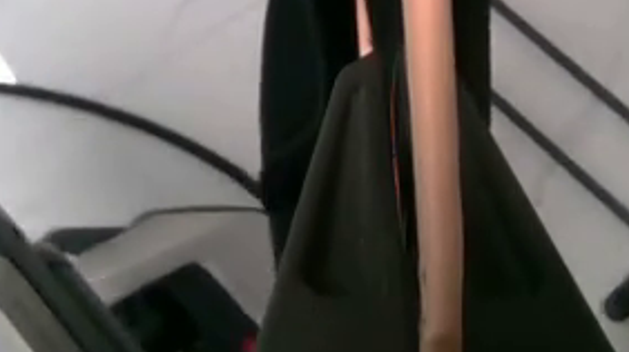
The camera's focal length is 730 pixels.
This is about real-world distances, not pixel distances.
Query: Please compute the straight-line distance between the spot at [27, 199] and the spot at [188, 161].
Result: 0.26 m
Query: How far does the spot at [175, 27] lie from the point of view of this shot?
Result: 1.29 m
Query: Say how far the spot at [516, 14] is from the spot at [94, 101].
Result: 0.76 m
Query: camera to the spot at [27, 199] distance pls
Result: 1.19 m
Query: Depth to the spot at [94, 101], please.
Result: 1.24 m
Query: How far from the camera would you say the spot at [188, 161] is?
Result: 1.20 m
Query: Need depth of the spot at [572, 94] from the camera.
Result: 1.22 m
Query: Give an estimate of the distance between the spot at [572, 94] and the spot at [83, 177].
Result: 0.83 m
